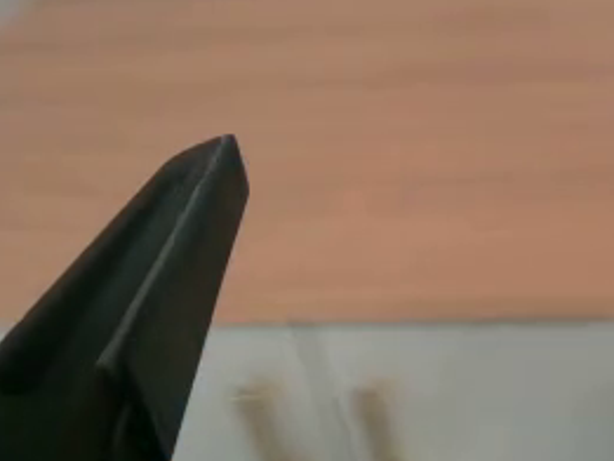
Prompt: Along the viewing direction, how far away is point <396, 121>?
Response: About 52.6 centimeters.

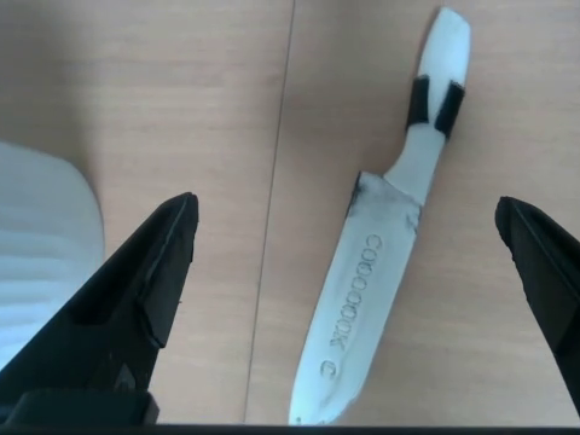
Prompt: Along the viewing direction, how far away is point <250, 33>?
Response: About 27.6 centimeters.

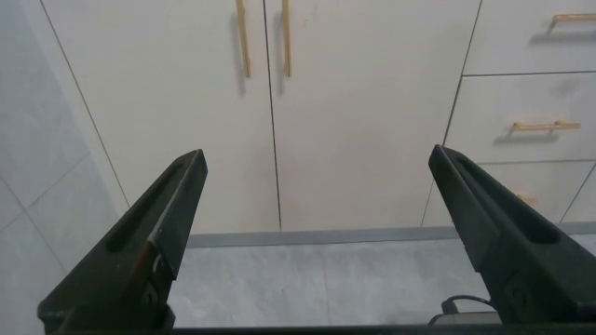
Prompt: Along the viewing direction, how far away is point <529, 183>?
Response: About 78.7 centimeters.

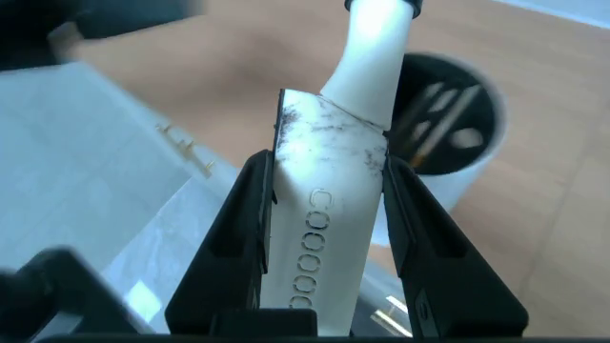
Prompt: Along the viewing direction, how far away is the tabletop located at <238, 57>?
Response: About 64.7 centimeters.

